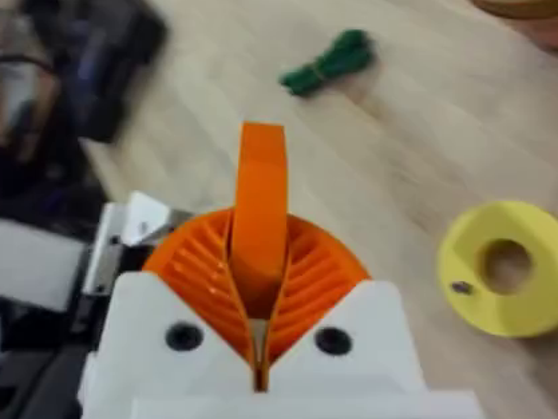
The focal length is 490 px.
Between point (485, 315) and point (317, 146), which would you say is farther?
point (317, 146)

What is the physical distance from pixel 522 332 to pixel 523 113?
0.517 feet

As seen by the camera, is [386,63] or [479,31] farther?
[386,63]

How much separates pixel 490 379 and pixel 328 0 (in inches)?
15.54

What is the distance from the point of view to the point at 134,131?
76.7 centimetres

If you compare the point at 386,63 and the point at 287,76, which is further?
the point at 287,76

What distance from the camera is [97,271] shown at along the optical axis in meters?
0.357

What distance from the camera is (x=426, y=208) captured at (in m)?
0.406

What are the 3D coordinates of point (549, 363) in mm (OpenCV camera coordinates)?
(171, 98, 325)

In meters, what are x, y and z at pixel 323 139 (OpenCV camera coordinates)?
(0.043, -0.070, 0.495)

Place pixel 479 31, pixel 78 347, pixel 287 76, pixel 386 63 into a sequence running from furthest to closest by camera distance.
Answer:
pixel 287 76, pixel 386 63, pixel 479 31, pixel 78 347

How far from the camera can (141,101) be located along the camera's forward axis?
773 mm

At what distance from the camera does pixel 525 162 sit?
0.363 m

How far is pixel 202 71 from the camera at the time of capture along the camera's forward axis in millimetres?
664

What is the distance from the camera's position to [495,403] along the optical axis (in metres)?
0.341

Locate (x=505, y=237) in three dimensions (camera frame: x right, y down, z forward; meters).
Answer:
(0.153, 0.019, 0.345)

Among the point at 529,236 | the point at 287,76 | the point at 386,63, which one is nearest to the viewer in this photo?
the point at 529,236

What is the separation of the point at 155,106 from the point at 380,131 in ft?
1.334

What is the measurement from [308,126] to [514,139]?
0.202 meters

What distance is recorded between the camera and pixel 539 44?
1.217 ft

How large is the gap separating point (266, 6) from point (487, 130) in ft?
1.096

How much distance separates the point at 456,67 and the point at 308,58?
6.71 inches

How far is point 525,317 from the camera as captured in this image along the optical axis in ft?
1.069
